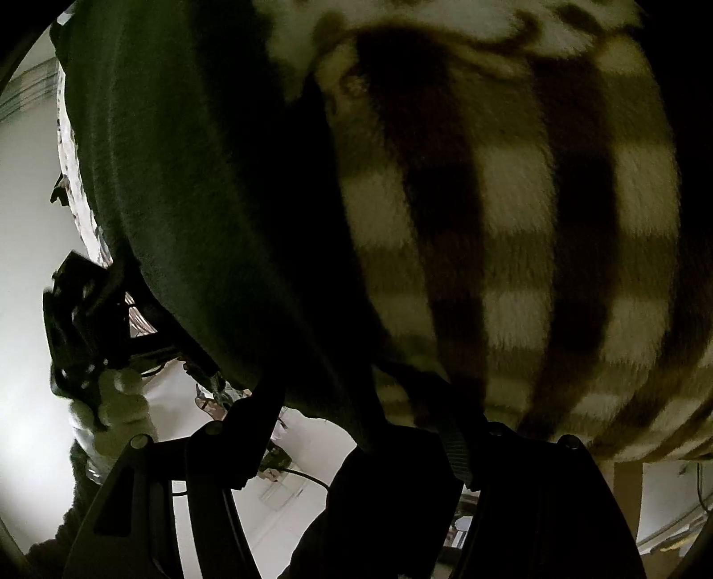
Q1. Depth estimate for point (176,408), please. Use m.
A1. ~1.7 m

Q2. Estimate how far from the lens point (269,503) is. Use m.
A2. ~2.1 m

Q3. At what distance from the camera does point (290,519) appear? Use m.
A3. ~2.1 m

